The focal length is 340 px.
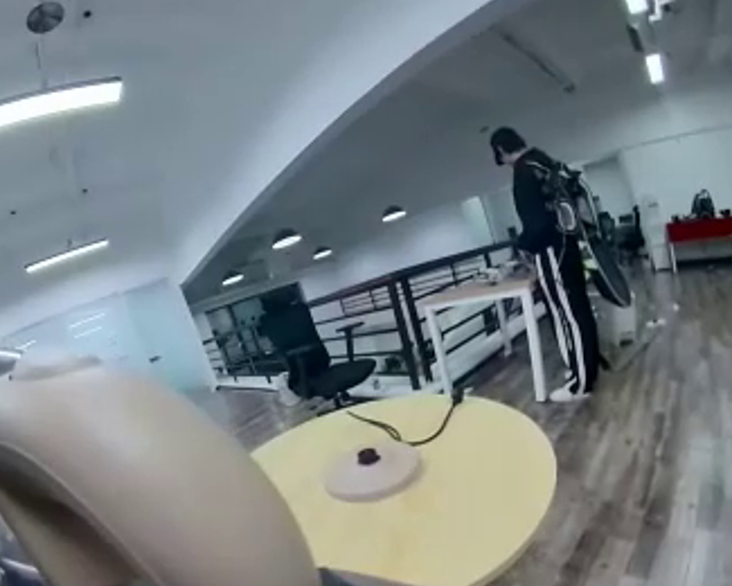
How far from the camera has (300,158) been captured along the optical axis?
2895mm

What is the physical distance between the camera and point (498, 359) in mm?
3147

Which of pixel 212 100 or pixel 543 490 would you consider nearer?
pixel 543 490

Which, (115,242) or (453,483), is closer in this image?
(453,483)

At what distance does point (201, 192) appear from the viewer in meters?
4.146

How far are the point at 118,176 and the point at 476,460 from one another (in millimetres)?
5473

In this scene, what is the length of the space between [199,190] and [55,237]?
2.453 meters

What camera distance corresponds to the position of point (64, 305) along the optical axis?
399.5 cm

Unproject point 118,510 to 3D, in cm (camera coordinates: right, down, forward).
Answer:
(-5.6, 4.8, 5.3)

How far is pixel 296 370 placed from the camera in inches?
88.32

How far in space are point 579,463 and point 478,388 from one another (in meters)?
1.200

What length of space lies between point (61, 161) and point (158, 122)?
1.274 meters

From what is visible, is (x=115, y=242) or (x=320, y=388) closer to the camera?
(x=320, y=388)

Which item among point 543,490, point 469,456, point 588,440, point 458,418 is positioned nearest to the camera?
point 543,490

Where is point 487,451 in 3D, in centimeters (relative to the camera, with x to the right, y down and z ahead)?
(19.5, 22.7, 48.6)

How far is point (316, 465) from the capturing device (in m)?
0.562

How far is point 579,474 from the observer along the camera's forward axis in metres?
1.305

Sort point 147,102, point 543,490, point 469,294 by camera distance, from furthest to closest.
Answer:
point 147,102 → point 469,294 → point 543,490

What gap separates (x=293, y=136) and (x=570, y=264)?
2.173m

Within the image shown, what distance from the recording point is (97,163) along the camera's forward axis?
11.841ft

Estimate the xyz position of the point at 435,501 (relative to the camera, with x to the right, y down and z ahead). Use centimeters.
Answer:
(10.3, 25.8, 39.2)

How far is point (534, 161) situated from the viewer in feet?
6.427

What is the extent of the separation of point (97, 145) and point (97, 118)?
528 mm
